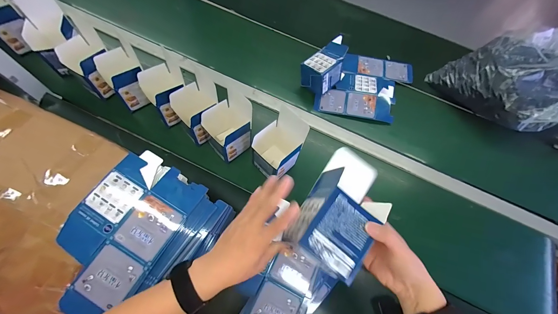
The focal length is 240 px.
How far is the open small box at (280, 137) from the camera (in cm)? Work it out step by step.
Edges: (303, 120), (258, 169)
Physical span: about 16.0 cm
Span in pixels = sqrt((303 - 258)^2 + (169 - 120)^2) = 67 px
Depth = focal length * physical span / span in pixels = 240 * 16.0 / 67 = 57.3 cm
